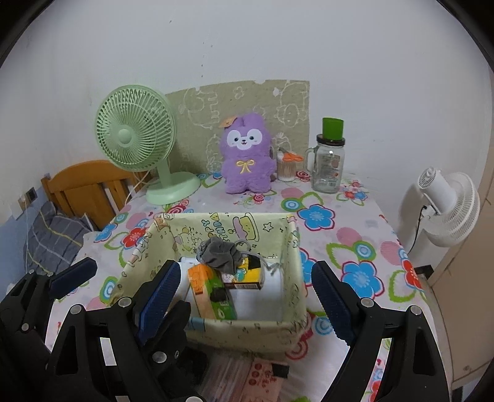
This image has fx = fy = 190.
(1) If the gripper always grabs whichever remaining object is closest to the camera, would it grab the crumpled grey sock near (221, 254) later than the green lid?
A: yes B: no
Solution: B
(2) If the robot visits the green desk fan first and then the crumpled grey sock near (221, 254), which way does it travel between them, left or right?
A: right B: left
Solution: A
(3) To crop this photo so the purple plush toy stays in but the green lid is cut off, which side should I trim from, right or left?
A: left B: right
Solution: B
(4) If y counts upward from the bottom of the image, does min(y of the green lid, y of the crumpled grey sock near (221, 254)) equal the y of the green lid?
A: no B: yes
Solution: A
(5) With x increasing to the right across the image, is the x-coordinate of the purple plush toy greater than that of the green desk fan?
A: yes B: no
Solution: A
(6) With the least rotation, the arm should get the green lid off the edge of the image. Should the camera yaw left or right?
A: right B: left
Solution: B
